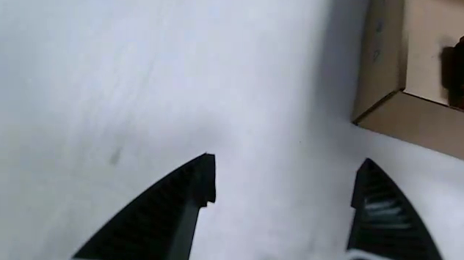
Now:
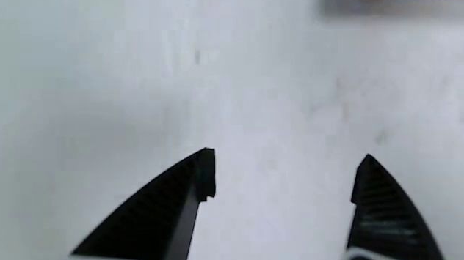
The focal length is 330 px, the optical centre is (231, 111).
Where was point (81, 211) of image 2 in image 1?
out of view
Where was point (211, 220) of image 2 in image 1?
out of view
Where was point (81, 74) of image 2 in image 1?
out of view
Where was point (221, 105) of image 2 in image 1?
hidden
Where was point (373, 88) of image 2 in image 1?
out of view
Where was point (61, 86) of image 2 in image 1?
out of view
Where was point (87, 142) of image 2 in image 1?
out of view
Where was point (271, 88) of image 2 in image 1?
[220, 227]
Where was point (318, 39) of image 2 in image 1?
[297, 169]
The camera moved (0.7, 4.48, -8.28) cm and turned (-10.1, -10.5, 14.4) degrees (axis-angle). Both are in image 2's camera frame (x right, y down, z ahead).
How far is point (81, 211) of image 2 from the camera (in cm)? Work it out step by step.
In image 1: out of view, so can't triangulate
Estimated depth ~ 26.1 cm
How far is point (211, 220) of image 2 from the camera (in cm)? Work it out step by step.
In image 1: out of view, so can't triangulate
Estimated depth ~ 24.9 cm
